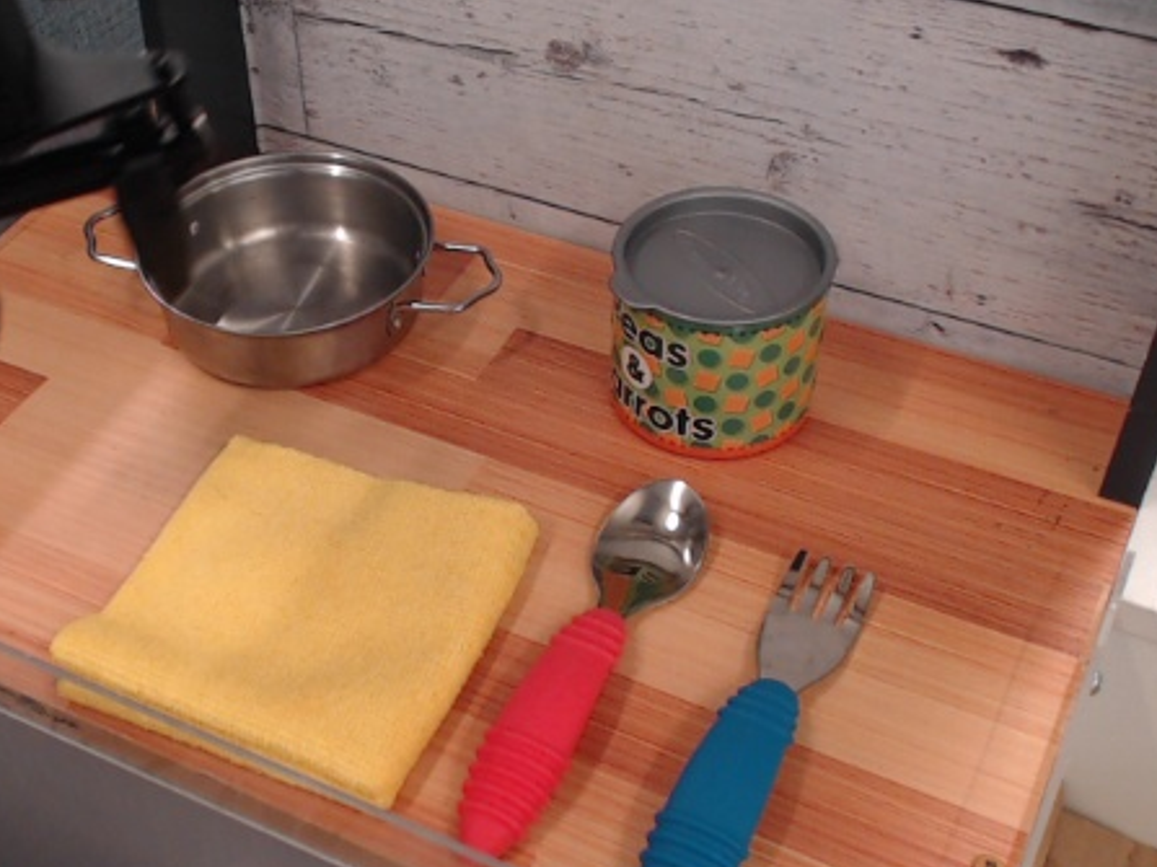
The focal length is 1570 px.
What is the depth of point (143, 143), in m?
0.404
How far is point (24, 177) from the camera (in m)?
0.409
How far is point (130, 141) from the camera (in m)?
0.405
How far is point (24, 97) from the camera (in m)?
0.383
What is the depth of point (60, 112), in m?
0.394
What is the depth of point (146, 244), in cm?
42.2
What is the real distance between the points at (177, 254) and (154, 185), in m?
0.025
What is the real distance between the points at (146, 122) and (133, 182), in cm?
1.6
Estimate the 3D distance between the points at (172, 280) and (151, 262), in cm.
0.9
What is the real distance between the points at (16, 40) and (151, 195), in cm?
4.9
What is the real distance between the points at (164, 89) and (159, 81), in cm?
0.2
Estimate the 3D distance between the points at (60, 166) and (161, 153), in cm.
2.6
